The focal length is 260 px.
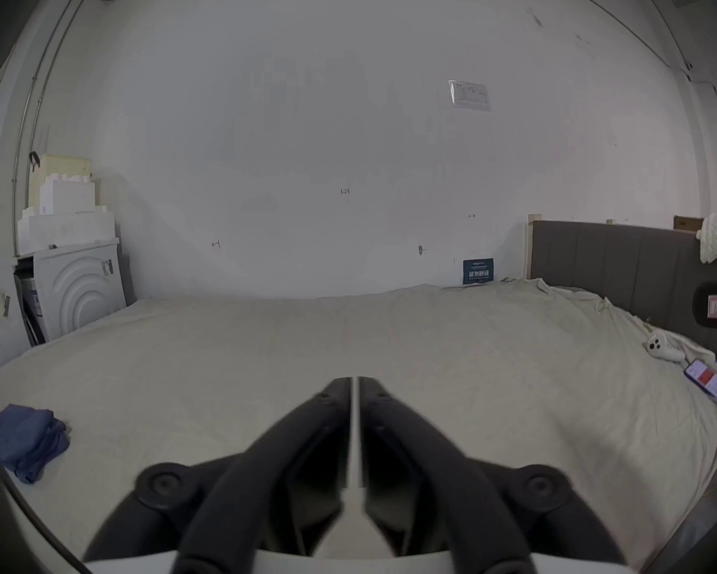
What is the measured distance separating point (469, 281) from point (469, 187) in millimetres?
467

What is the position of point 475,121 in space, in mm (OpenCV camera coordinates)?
(594, -819, 1049)

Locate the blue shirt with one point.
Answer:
[29, 438]

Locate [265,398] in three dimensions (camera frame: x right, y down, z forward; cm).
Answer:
(-17.5, 21.5, 45.0)

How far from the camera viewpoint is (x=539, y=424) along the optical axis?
13.03 inches

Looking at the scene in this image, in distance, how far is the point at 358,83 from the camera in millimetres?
977

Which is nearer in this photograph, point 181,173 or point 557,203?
point 181,173

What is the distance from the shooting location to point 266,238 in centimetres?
114.3

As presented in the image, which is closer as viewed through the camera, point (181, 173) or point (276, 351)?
point (276, 351)

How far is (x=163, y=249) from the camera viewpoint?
1.12m

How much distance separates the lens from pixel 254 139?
1020 mm

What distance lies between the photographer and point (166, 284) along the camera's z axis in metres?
1.17

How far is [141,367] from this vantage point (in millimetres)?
491

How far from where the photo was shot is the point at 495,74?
0.97m

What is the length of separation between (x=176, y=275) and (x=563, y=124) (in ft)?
7.82

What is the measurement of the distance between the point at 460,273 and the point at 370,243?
474 mm

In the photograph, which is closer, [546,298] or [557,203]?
[546,298]

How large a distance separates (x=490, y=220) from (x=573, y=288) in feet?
1.78
